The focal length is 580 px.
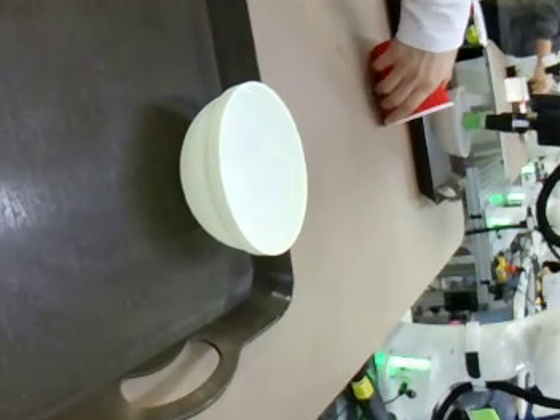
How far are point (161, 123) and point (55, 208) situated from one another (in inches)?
4.25

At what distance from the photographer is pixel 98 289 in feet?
0.998

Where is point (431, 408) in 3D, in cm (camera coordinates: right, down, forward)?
(31.5, 41.1, 112.9)

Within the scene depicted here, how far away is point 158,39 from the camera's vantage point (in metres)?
0.368

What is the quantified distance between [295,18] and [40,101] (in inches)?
13.53

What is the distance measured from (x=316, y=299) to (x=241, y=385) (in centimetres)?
14.8

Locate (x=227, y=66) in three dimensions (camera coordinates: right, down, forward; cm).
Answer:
(-4.0, -10.9, 42.8)

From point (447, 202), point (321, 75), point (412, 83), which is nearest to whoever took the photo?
point (321, 75)

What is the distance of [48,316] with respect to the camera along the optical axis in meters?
0.271

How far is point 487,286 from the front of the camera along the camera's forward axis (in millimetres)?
2587

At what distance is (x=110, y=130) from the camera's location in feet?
1.058

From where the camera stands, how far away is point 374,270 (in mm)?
686

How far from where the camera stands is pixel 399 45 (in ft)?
2.320

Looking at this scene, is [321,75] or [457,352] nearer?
[321,75]

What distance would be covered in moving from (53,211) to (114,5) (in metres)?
0.136

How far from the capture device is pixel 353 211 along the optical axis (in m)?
0.649

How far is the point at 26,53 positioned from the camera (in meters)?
0.270

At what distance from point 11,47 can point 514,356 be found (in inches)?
38.46

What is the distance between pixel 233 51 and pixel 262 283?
179mm

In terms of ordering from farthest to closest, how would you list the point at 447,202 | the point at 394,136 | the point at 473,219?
1. the point at 473,219
2. the point at 447,202
3. the point at 394,136

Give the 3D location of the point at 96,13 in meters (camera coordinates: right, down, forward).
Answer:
(-0.108, -0.116, 0.317)

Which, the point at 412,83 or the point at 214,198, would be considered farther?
the point at 412,83
